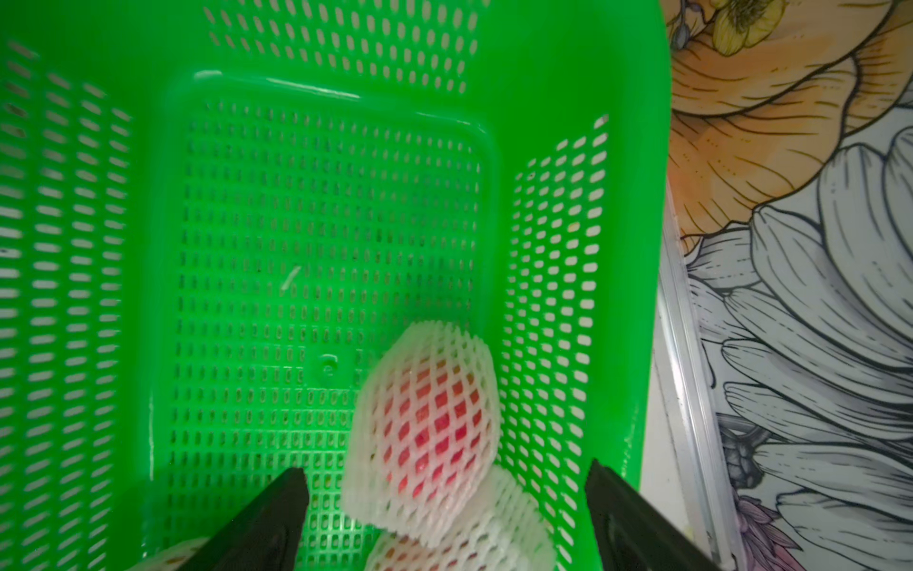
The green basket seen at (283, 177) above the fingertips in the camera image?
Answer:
yes
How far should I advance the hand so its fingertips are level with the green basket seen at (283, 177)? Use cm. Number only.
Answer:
13.8
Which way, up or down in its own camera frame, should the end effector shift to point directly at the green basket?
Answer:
up
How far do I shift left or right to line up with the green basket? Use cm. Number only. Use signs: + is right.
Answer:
-10.0
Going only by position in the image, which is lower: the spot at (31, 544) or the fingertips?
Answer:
the spot at (31, 544)
